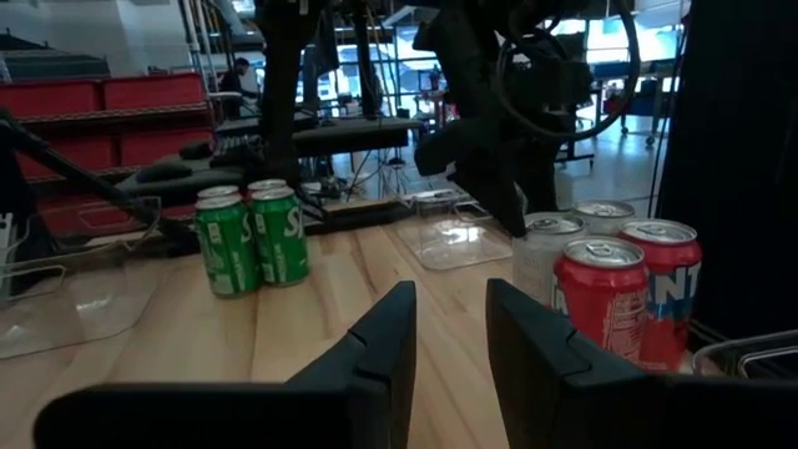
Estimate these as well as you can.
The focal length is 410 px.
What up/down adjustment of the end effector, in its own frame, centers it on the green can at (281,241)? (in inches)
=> down by 5.7 inches
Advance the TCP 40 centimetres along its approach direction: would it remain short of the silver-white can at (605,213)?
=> no
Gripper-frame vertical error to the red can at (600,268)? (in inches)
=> down by 2.8 inches
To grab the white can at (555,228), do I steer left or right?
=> right
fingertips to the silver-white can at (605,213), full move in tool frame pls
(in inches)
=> right by 6.9 inches, down by 2.5 inches, forward by 10.0 inches
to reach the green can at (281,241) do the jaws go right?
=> no
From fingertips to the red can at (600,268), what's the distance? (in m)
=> ~0.212 metres
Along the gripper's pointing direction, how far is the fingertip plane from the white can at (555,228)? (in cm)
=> ~22.4 centimetres
